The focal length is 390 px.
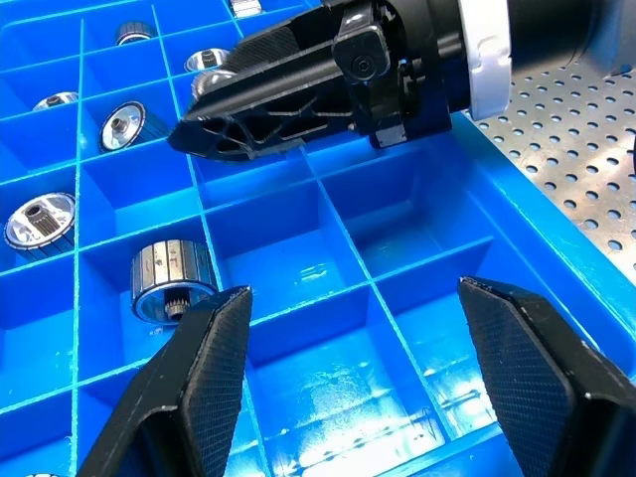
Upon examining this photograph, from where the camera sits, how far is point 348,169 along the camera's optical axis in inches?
7.27

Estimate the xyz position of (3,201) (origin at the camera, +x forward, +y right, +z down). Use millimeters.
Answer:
(182, -148, -19)

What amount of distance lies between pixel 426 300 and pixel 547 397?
0.11 meters

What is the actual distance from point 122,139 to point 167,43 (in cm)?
7.4

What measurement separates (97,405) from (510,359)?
0.13 meters

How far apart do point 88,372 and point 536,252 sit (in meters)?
0.17

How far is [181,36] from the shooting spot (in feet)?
0.75

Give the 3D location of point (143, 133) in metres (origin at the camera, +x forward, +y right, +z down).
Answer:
(0.198, -0.089, -0.055)

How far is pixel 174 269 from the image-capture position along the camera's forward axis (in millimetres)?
159

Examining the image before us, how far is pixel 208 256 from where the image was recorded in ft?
0.57

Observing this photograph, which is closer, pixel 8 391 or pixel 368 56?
pixel 368 56

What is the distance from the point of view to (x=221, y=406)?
3.03 inches

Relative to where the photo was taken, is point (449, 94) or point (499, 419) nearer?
point (499, 419)

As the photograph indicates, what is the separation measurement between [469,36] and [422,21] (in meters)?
0.02

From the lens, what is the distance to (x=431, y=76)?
0.13 meters

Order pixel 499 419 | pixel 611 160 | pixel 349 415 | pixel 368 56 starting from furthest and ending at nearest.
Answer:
pixel 611 160 → pixel 349 415 → pixel 368 56 → pixel 499 419

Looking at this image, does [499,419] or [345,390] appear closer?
[499,419]

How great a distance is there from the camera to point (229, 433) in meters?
0.08

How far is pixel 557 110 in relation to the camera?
0.29 meters

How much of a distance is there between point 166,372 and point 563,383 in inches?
2.62

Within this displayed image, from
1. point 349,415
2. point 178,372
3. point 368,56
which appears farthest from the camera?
point 349,415

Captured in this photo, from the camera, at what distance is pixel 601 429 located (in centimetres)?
6.0

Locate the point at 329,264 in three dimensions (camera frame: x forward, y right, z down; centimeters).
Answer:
(19.6, 0.5, 1.2)
